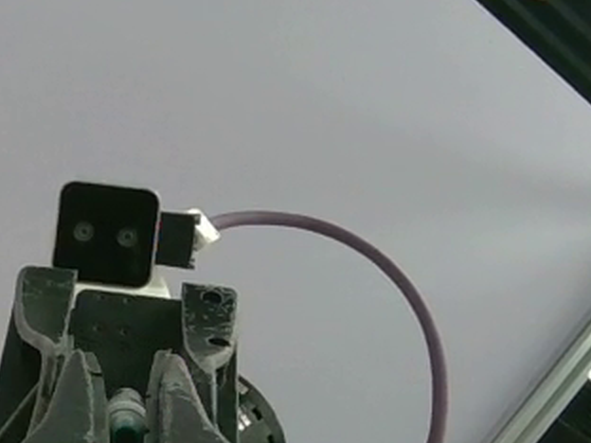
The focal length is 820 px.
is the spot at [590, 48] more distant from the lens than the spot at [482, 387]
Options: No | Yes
Yes
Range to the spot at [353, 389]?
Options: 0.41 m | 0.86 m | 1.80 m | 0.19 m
0.86 m
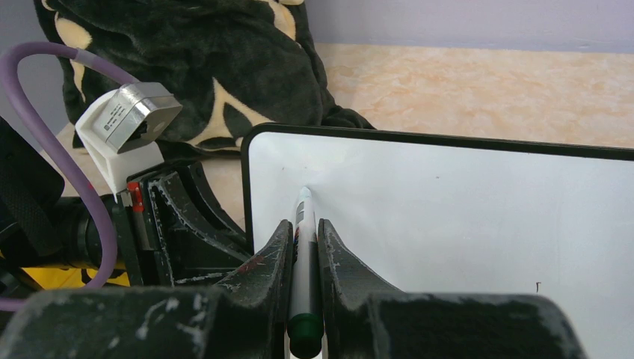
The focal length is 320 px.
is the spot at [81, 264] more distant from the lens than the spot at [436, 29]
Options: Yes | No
No
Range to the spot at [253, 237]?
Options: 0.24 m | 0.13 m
0.24 m
